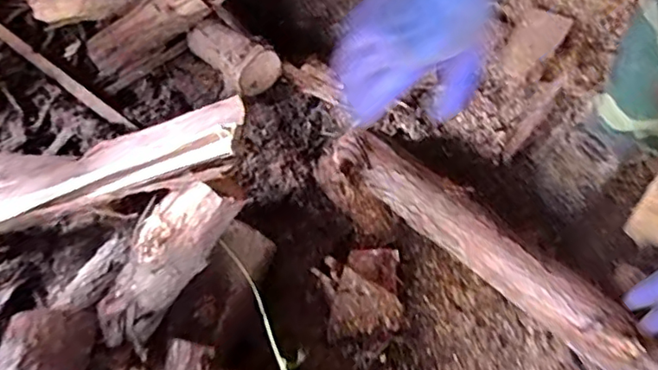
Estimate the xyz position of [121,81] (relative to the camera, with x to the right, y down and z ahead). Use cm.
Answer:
(-32.5, -16.3, 98.0)

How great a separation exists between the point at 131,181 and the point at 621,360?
0.579m

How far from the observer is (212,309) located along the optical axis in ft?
2.229

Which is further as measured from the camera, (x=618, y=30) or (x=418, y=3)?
(x=618, y=30)

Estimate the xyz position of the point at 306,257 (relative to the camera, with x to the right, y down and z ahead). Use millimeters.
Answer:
(-29, 109, 843)

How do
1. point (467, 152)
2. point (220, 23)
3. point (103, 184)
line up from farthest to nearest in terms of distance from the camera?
point (220, 23) > point (467, 152) > point (103, 184)

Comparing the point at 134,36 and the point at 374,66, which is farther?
the point at 134,36

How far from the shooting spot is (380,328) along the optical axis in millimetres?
724

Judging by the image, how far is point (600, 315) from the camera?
1.948 ft

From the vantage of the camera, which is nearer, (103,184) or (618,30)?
(103,184)

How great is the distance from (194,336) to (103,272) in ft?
0.579

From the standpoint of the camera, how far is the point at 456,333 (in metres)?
0.724

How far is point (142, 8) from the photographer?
941 millimetres

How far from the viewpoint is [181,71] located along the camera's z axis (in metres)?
0.983

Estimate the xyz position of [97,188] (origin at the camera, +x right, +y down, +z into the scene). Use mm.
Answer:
(-250, 6, 669)

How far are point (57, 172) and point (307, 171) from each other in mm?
318

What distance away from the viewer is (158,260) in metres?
0.635

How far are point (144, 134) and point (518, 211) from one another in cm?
49.1

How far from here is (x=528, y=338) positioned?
70.5cm

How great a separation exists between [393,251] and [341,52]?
0.350 metres

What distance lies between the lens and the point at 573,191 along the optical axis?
2.403 ft

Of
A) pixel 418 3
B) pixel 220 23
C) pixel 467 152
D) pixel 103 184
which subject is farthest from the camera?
pixel 220 23

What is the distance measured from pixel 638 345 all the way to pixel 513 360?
180 millimetres
